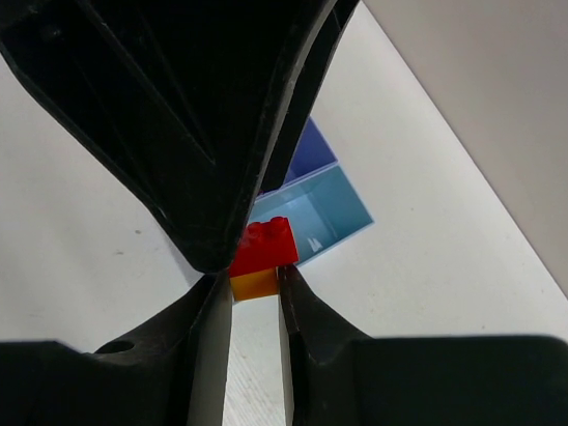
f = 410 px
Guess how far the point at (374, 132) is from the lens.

57.2 centimeters

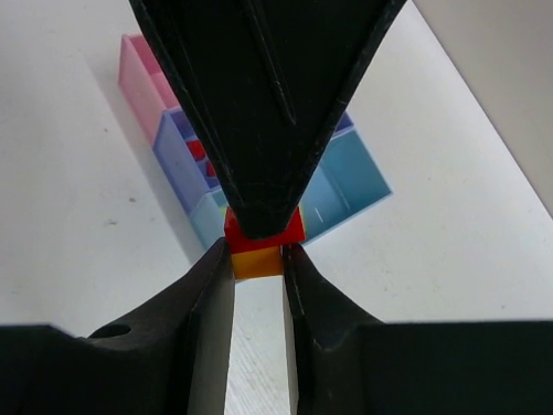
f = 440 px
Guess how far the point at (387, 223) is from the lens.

48.8 centimeters

